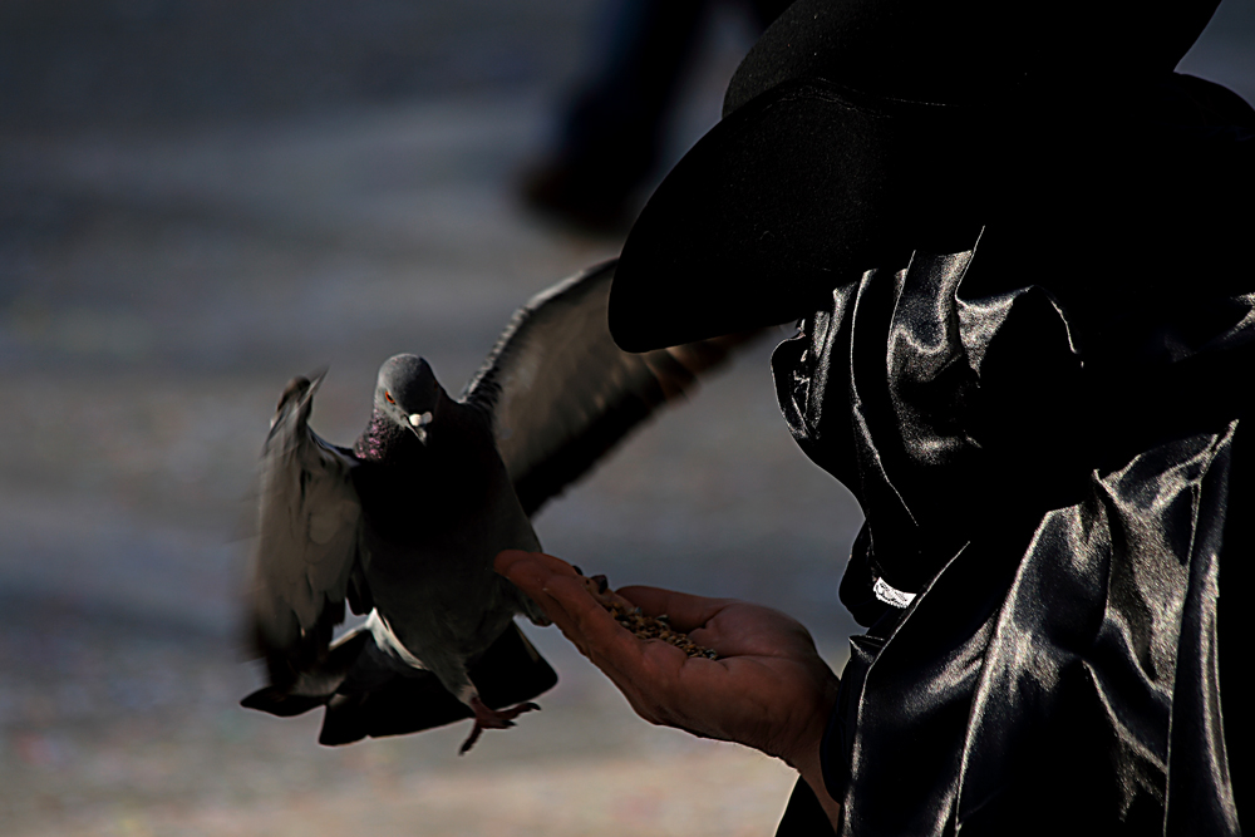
Operator: Relative to the camera, is the spot at pixel (1018,59) farther off than the pigeon at (438,521)?
Robot: No
Operator: distance camera the spot at pixel (892,687)
Robot: ~64.8 cm
Operator: Based on this photo, what's the distance between the spot at pixel (1018,59) and the pigeon at (438,521)?
Robot: ~42.7 cm
Operator: Report the depth value at the spot at pixel (1015,193).
Robot: ~62.7 cm
